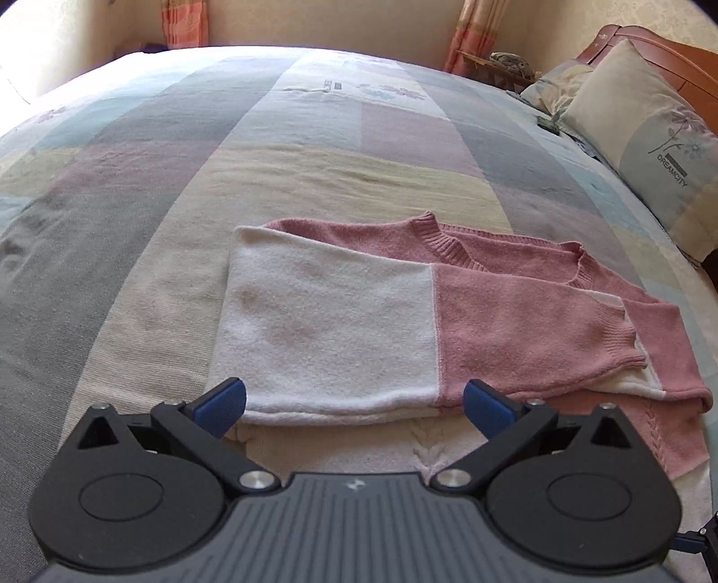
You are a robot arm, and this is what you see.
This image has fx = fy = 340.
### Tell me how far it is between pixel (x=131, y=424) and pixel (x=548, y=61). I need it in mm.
2380 mm

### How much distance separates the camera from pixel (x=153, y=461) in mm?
59 mm

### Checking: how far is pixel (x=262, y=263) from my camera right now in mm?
226 mm

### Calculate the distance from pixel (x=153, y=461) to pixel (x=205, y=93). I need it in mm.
648 mm

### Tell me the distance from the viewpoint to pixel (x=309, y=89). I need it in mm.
536 mm

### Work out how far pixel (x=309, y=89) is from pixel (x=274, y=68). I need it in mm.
239 mm

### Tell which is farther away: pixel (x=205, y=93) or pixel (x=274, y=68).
Pixel (x=274, y=68)

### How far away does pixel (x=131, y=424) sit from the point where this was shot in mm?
78 mm

